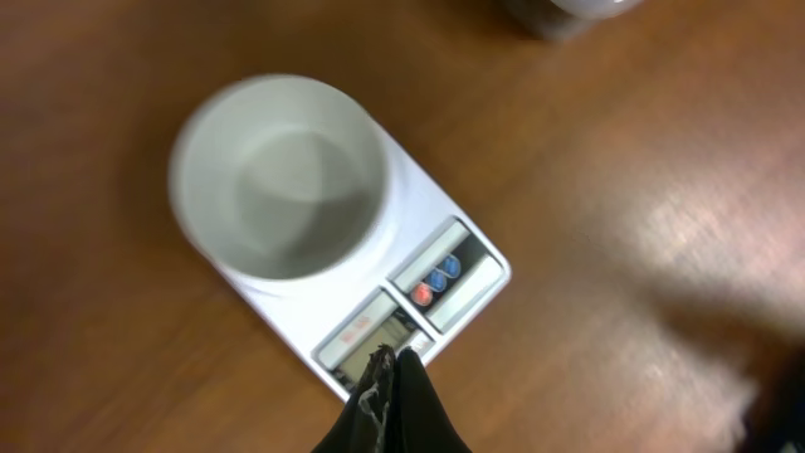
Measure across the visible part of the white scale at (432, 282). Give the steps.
Actual size: about 15.2 cm
Edges: (289, 345), (451, 199)
Apparent size = sqrt((451 - 289)^2 + (345 - 199)^2) = 218 px
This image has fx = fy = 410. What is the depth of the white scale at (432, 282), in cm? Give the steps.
Depth = focal length * actual size / apparent size = 410 * 15.2 / 218 = 28.6 cm
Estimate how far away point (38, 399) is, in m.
0.285
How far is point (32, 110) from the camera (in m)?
0.313
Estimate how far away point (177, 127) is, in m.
0.316
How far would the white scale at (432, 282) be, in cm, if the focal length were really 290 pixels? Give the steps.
Depth = focal length * actual size / apparent size = 290 * 15.2 / 218 = 20.2 cm
